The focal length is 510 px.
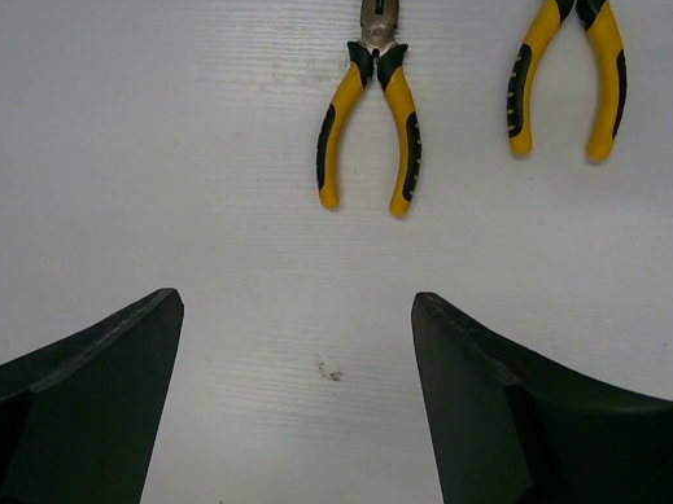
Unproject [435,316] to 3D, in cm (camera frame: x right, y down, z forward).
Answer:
(2.4, 1.6, 12.4)

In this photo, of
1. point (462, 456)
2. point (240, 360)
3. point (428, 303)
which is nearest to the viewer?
point (462, 456)

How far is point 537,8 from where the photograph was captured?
28.3 cm

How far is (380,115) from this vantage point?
0.984ft

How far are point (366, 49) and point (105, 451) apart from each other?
251 mm

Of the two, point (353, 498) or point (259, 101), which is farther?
point (353, 498)

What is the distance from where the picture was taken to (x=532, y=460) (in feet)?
0.23

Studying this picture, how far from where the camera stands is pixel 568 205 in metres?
0.30

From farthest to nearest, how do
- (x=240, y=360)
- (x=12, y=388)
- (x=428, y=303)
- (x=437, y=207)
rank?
(x=240, y=360), (x=437, y=207), (x=428, y=303), (x=12, y=388)

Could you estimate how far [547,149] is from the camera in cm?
29.4

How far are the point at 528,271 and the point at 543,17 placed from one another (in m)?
0.14

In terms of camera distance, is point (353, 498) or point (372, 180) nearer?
point (372, 180)

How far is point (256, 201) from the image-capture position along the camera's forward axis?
1.032ft

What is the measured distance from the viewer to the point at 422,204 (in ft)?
1.00

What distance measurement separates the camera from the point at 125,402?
0.349 ft

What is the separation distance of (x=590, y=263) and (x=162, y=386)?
258 mm

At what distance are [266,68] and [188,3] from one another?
6.3cm

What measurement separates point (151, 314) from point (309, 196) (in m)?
0.20

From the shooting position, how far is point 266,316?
1.065 feet

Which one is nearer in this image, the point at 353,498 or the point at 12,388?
the point at 12,388

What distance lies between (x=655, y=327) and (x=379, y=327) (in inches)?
6.31

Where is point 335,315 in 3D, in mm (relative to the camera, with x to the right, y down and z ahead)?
(-1, 40, 320)

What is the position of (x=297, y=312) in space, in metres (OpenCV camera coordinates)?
(-0.025, 0.039, 0.322)
